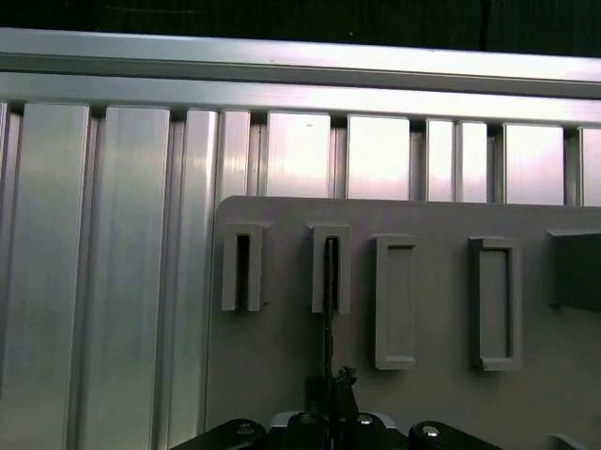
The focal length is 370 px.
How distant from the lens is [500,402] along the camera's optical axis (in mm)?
173

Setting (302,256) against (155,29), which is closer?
(302,256)

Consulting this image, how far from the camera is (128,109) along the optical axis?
0.582ft

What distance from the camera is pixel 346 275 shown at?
152 mm

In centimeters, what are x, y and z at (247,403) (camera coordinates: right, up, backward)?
(-2.4, -8.0, -17.0)

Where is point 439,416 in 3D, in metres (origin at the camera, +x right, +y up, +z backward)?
(0.065, -0.087, -0.172)

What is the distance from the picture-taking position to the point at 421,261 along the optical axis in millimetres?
174

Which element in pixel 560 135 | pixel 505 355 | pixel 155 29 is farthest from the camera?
pixel 155 29

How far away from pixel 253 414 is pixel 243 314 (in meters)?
0.046

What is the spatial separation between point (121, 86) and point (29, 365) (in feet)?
0.453

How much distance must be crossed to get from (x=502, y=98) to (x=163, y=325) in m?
0.200

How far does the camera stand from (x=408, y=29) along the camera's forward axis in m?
1.003

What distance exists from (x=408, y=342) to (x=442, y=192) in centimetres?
7.4

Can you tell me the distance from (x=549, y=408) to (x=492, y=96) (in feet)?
0.504

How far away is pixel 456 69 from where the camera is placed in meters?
0.184

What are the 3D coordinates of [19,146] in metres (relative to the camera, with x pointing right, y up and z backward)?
(-0.134, 0.040, -0.176)

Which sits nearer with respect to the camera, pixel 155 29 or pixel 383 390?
pixel 383 390

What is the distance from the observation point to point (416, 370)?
17.2 cm

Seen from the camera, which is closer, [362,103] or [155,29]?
[362,103]

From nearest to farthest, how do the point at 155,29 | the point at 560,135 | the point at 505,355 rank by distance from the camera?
the point at 505,355, the point at 560,135, the point at 155,29

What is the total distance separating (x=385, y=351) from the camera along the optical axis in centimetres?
16.2

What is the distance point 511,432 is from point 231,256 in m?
0.154

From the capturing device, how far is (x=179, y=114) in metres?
0.180
